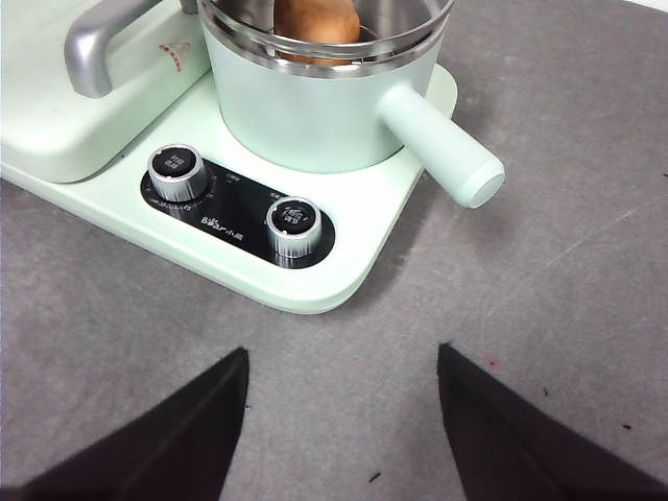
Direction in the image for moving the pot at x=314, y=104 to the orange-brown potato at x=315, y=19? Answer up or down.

up

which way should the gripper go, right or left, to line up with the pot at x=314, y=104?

left

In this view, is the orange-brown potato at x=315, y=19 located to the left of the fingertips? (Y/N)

Y

